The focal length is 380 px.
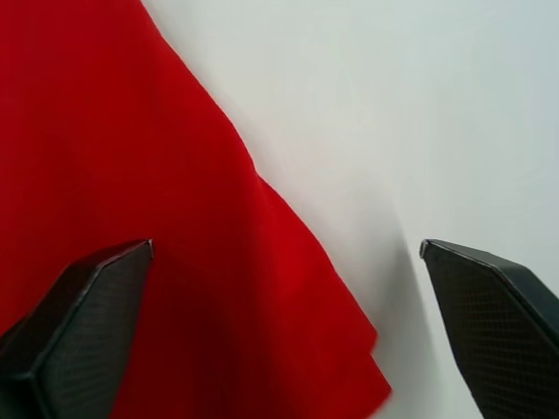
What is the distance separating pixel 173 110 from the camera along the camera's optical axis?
0.102m

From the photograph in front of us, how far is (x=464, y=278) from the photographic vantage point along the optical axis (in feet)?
0.268

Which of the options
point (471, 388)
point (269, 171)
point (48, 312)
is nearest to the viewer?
point (48, 312)

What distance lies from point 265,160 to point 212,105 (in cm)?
2.1

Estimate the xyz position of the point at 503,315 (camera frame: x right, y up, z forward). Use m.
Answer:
(0.040, -0.019, 0.068)

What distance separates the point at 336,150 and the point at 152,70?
5.7cm

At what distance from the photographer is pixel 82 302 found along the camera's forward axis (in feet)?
0.204

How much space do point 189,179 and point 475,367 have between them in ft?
0.255

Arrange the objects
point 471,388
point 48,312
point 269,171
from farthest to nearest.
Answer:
1. point 269,171
2. point 471,388
3. point 48,312

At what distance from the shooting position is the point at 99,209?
98 millimetres

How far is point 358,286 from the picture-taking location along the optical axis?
10.7cm

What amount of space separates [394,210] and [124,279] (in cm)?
7.5

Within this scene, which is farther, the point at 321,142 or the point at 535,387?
the point at 321,142

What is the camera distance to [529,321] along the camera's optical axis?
62 mm

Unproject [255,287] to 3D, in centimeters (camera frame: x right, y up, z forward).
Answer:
(-0.6, -1.8, 8.9)

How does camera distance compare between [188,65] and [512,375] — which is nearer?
[512,375]

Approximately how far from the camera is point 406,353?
10.2cm

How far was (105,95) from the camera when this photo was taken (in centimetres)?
10.2

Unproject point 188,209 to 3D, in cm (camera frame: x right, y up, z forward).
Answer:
(-2.3, 0.0, 9.6)

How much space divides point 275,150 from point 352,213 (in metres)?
0.029

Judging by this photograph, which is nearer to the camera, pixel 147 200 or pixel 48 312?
pixel 48 312

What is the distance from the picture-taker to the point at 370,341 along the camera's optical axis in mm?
94

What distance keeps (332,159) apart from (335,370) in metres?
0.058
